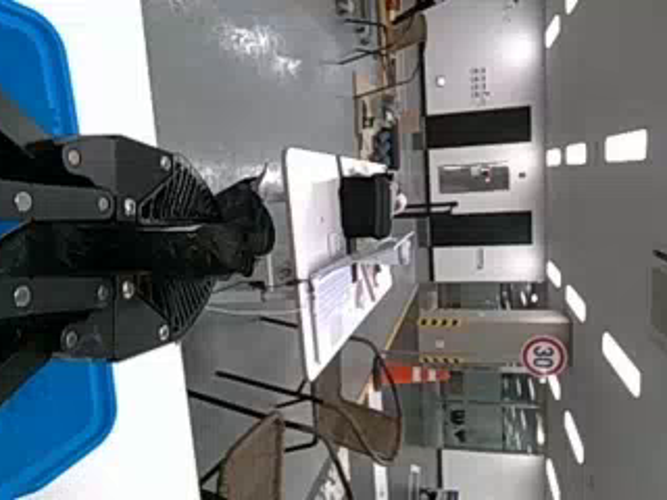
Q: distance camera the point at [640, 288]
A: 4.11 m
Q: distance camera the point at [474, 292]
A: 8.65 m
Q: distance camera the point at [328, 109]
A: 3.70 m
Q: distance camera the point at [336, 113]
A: 3.88 m
